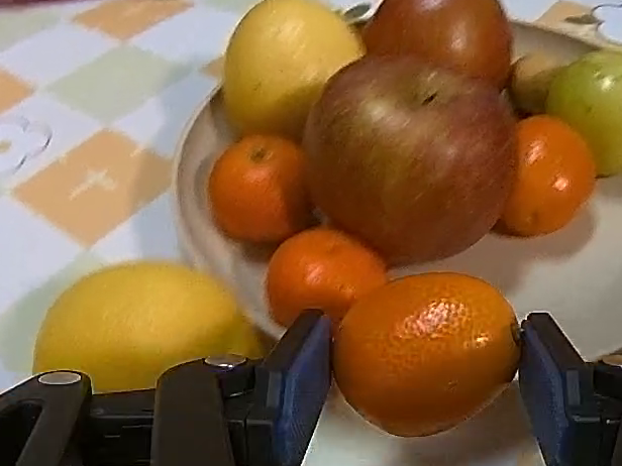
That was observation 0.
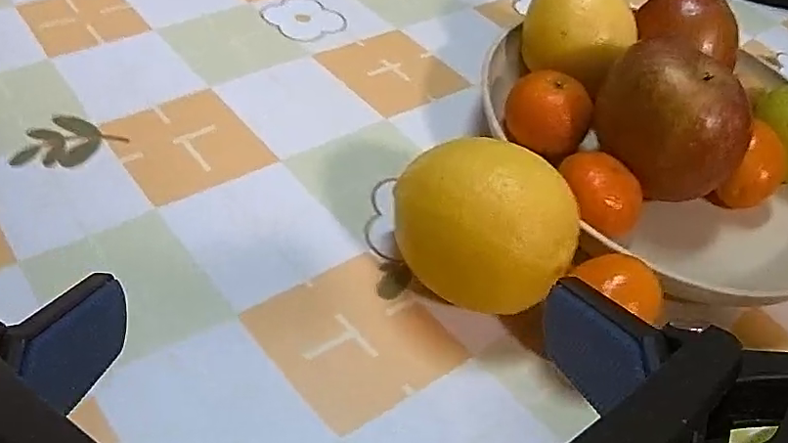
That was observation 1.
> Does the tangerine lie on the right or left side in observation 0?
Right
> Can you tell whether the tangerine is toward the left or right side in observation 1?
Right
